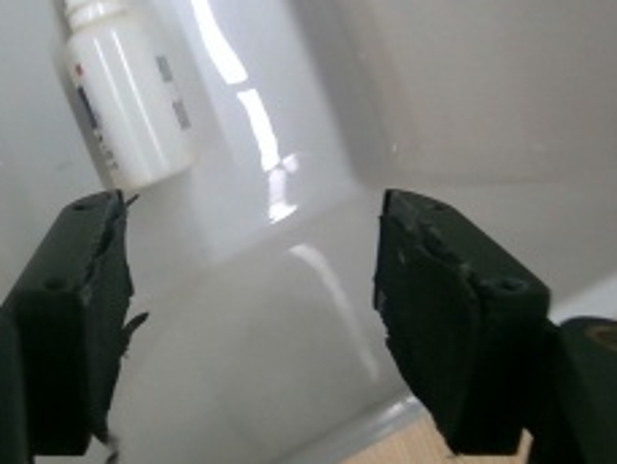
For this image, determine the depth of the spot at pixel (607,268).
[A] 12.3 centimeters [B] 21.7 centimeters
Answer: A
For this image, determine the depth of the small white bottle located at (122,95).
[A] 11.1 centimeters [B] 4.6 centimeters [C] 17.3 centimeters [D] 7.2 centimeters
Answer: C
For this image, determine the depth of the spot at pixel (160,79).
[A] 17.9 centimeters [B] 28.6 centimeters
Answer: A
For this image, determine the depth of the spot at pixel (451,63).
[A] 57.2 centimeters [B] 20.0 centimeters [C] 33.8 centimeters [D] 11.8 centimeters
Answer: B
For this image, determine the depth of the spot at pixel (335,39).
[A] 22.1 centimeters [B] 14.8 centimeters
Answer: A
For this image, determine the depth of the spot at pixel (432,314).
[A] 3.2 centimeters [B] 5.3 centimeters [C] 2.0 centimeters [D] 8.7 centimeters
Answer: D
